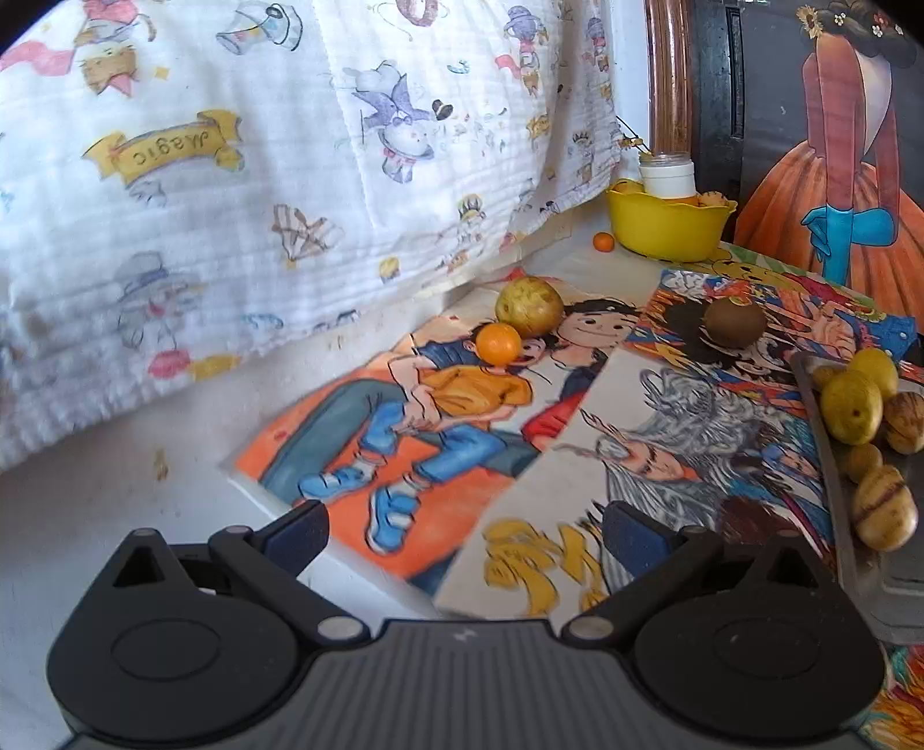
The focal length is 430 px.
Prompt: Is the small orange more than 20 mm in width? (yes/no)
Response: yes

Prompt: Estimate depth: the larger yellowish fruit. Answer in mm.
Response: about 340 mm

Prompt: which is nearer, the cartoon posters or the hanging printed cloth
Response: the hanging printed cloth

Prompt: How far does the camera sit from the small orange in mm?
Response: about 319 mm

